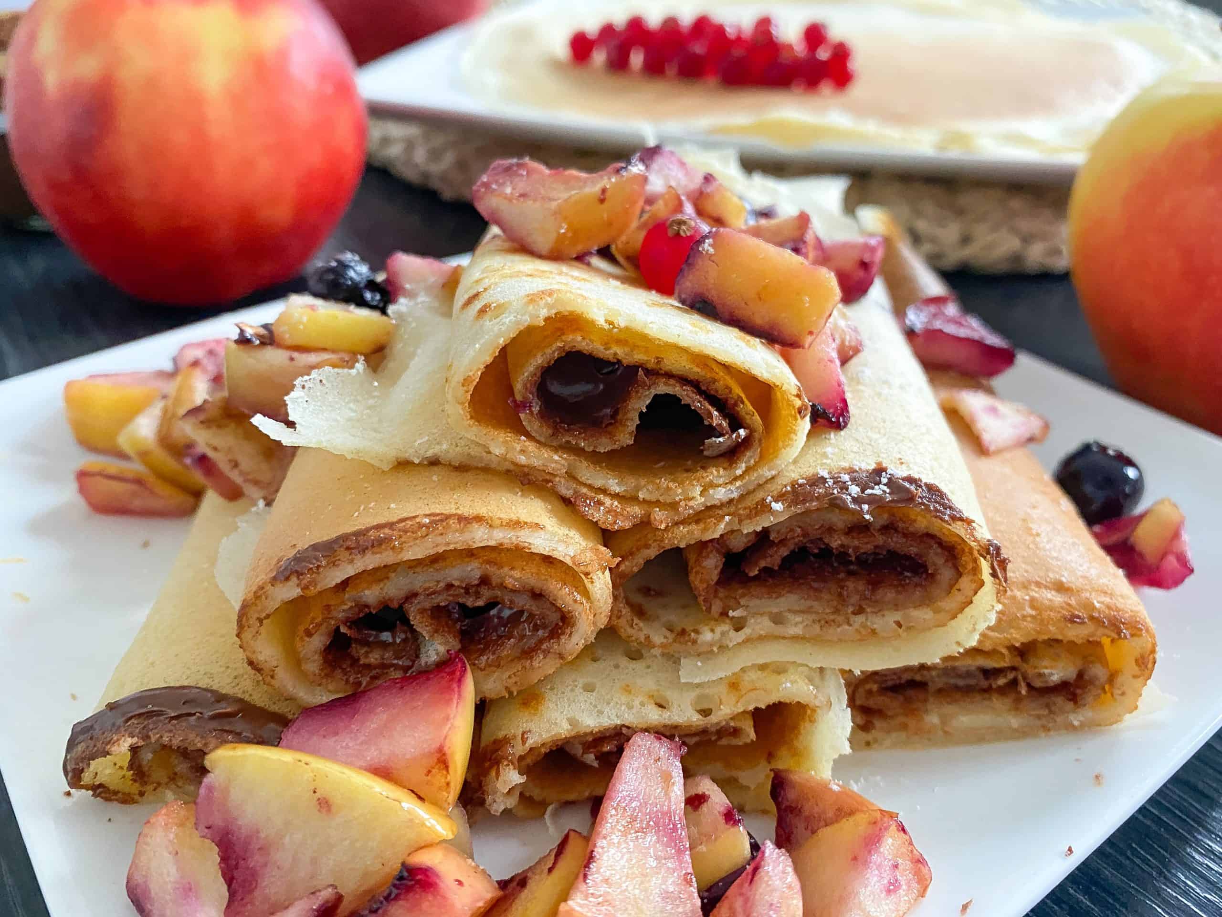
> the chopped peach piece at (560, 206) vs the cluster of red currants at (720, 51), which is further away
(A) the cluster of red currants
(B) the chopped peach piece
(A) the cluster of red currants
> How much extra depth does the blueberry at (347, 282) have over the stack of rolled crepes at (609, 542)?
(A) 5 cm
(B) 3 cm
(A) 5 cm
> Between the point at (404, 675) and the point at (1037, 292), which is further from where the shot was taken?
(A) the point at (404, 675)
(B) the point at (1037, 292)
(B) the point at (1037, 292)
